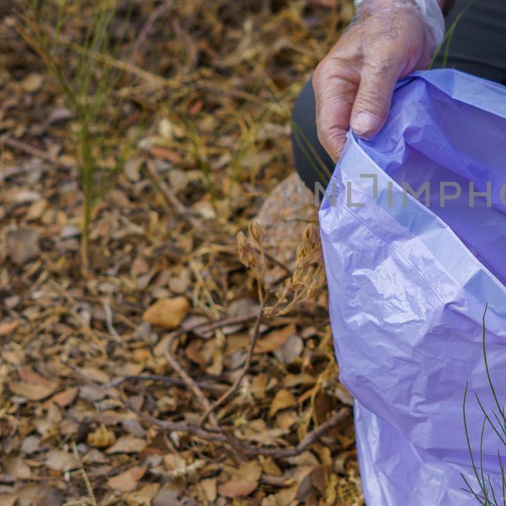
How far is the twig @ <241, 445> from me, looking through this camera?
111.9 centimetres.
